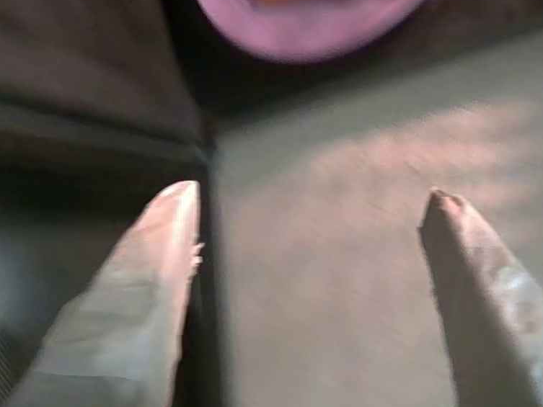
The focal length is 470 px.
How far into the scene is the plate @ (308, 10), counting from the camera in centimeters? 30.1 centimeters
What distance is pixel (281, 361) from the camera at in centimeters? 34.8 centimeters
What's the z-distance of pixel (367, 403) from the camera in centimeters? 31.8 centimeters
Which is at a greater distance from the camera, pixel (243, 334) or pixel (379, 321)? pixel (243, 334)
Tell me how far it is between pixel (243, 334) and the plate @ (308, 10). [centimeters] 24.0 centimeters
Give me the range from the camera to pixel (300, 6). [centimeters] 30.4 centimeters
